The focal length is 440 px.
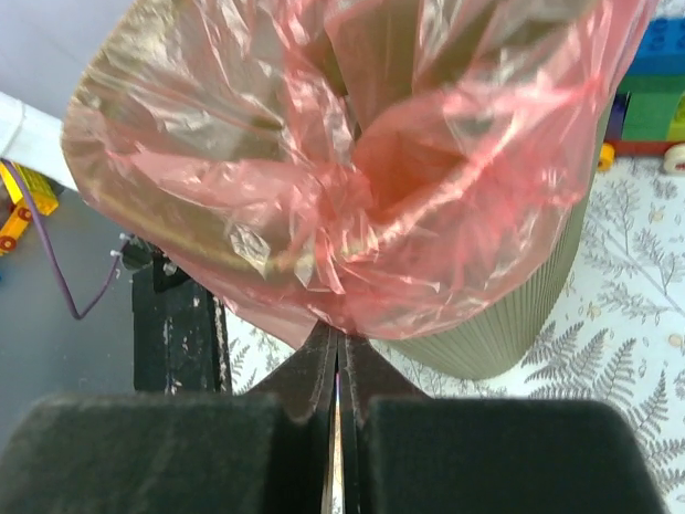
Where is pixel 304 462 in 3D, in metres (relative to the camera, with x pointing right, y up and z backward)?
(-0.004, -0.024, -0.050)

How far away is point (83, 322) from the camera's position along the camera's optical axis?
2.074 feet

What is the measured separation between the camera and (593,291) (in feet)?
1.188

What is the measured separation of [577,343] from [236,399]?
0.380 m

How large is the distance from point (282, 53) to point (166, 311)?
420 mm

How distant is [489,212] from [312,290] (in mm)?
50

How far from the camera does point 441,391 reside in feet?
1.243

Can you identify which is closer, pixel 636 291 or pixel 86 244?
pixel 636 291

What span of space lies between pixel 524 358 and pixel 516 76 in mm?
312

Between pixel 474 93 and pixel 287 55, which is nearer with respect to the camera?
pixel 474 93

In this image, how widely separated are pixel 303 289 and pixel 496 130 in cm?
6.2

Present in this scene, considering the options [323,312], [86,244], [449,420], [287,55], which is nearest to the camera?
[449,420]

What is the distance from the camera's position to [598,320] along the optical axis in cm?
35.2

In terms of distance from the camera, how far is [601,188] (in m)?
0.396

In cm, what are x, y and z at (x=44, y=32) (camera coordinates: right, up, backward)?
(-45.5, 34.2, -66.2)

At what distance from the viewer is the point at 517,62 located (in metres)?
0.101

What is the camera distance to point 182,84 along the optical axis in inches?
10.05

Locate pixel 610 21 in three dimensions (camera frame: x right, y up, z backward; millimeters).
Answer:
(62, 55, -100)

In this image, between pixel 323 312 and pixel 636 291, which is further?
pixel 636 291

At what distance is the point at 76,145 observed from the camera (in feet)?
0.679

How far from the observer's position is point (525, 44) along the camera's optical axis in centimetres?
10.3

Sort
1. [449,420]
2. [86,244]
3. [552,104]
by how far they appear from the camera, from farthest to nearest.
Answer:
[86,244] → [552,104] → [449,420]

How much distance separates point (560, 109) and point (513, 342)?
25.4 centimetres
